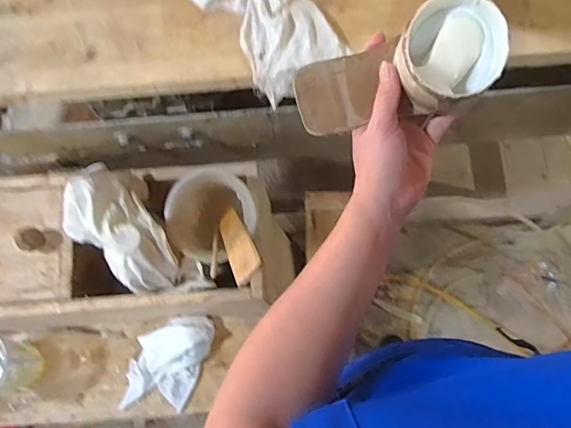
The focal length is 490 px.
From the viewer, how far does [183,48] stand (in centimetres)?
55.6

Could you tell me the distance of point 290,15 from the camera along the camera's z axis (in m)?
0.536

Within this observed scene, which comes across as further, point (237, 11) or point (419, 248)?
point (419, 248)

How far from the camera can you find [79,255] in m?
0.679

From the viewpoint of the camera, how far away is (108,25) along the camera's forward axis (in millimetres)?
571

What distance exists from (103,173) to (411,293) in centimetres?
94.3

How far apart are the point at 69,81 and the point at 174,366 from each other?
438 mm

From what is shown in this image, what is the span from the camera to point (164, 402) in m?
0.779

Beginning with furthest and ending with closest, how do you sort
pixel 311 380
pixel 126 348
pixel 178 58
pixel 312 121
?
pixel 126 348
pixel 178 58
pixel 312 121
pixel 311 380

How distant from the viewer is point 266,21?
1.762 ft

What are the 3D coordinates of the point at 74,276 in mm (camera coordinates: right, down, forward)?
(-282, 85, 670)

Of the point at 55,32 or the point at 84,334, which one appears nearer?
the point at 55,32

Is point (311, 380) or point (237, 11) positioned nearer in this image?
point (311, 380)

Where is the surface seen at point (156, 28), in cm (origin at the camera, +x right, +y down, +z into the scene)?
(-14.2, -20.4, 56.6)

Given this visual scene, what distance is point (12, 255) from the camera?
66.9 cm

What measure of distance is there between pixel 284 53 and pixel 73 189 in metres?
0.297

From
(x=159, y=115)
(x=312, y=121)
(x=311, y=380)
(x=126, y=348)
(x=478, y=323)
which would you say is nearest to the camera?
(x=311, y=380)

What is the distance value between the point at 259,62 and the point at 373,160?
0.206 meters

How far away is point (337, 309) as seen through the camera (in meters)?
0.364

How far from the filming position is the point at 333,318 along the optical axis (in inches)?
14.17

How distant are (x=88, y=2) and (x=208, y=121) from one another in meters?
0.179

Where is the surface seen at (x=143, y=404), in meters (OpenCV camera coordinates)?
(-0.228, 0.309, 0.784)

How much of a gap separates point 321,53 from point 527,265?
1071 millimetres
